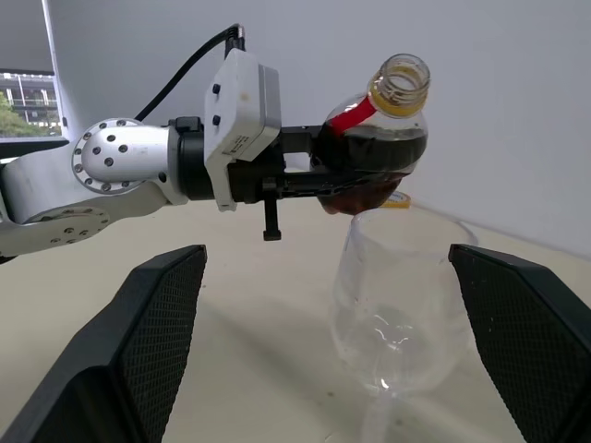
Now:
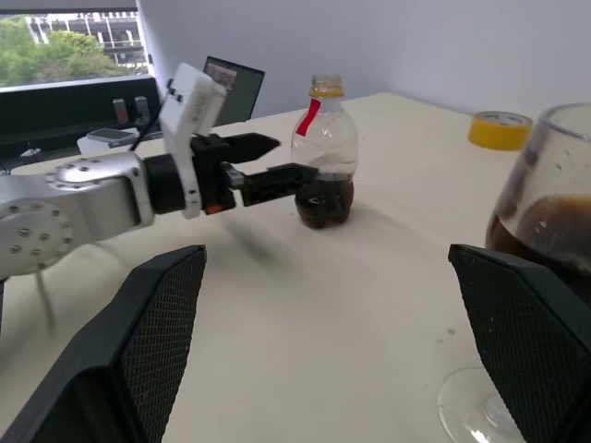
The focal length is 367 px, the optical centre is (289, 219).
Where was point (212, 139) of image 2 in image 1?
moved
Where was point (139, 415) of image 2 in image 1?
on the gripper
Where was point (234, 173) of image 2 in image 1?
moved
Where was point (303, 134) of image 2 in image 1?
moved
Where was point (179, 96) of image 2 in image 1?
moved
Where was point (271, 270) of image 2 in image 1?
hidden
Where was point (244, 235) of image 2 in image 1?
hidden
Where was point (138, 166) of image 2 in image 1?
moved
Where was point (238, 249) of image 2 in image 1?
hidden
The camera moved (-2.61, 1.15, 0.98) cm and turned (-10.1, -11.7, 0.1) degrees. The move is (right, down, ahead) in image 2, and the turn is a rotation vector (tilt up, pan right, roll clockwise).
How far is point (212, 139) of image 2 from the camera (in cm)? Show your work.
Same point in image 1: it moved, so can't triangulate
Depth ≈ 32.2 cm
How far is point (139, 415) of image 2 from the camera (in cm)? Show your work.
Same point in image 1: it moves with the camera, so can't triangulate
Depth ≈ 6.2 cm
